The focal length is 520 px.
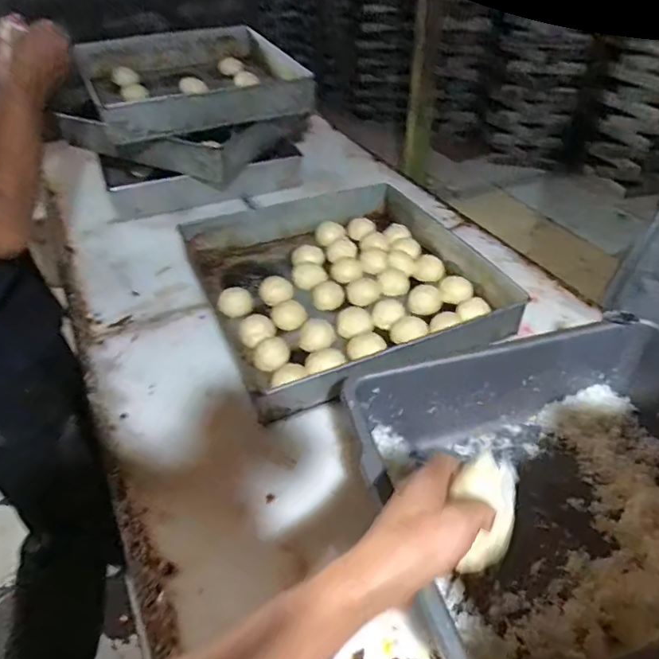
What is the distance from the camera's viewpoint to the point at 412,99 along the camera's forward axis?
251.0 centimetres

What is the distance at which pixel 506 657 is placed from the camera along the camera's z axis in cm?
44.0

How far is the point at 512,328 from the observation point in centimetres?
73.9

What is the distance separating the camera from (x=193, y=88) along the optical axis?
1126 millimetres

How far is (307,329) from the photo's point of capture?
748 millimetres

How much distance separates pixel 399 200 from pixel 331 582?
0.786 meters

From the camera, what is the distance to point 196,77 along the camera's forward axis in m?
1.123

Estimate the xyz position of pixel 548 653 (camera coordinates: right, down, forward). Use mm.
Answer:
(187, 276, 445)

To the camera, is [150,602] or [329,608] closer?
[329,608]

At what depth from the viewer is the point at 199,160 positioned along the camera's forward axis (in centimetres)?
101.8

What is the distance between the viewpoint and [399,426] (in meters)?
0.594

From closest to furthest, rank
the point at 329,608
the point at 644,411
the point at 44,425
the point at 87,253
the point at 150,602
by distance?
the point at 329,608 → the point at 150,602 → the point at 644,411 → the point at 87,253 → the point at 44,425

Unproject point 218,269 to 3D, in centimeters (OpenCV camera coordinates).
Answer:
(-18.7, -10.1, 87.9)

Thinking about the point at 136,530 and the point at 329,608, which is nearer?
the point at 329,608

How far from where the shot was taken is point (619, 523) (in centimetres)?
53.4

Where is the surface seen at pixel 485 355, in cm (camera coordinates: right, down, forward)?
(17.1, 2.8, 57.4)

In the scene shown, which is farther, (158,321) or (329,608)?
(158,321)

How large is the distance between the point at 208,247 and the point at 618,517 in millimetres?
701

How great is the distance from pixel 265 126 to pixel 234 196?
5.94 inches

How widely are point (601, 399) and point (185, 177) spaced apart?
0.818 m

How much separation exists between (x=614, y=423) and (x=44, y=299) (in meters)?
0.905

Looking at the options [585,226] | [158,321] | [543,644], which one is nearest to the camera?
[543,644]

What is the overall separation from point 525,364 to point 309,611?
390 millimetres
